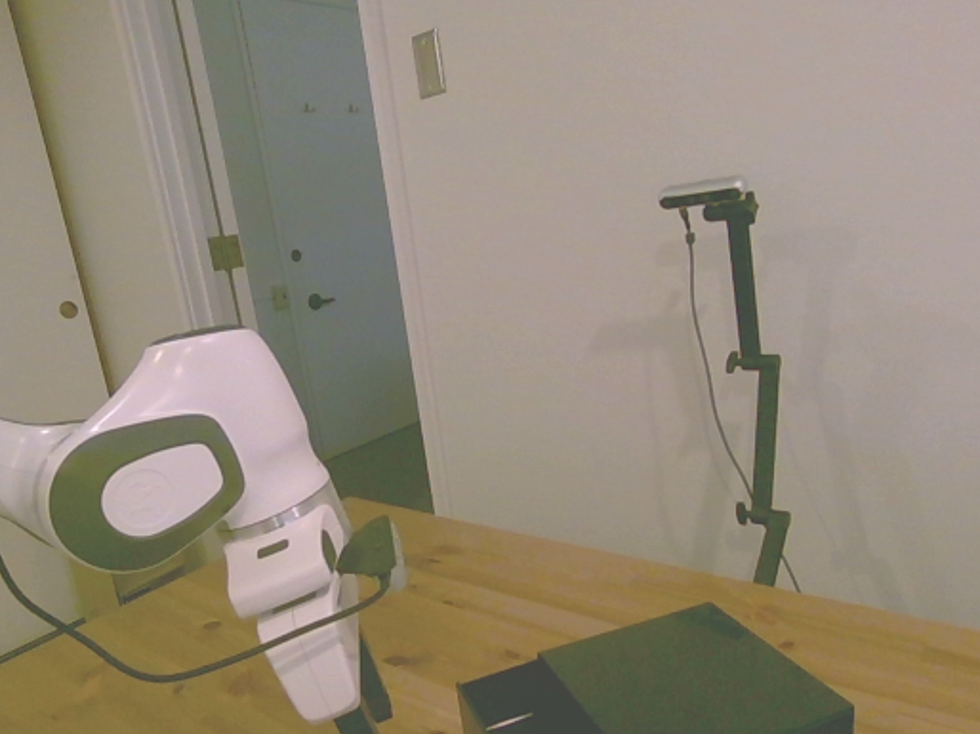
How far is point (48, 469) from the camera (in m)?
0.435
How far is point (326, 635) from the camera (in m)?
0.459
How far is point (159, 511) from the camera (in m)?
0.435
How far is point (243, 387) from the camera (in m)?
0.484
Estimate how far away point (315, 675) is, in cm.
45.9
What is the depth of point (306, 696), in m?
0.460
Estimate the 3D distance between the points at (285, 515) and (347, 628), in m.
0.097
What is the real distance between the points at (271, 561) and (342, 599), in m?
0.091
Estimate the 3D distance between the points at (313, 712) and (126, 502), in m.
0.170
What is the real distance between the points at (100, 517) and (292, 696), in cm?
15.7
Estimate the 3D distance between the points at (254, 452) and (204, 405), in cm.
4.4
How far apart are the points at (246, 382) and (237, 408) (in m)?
0.019
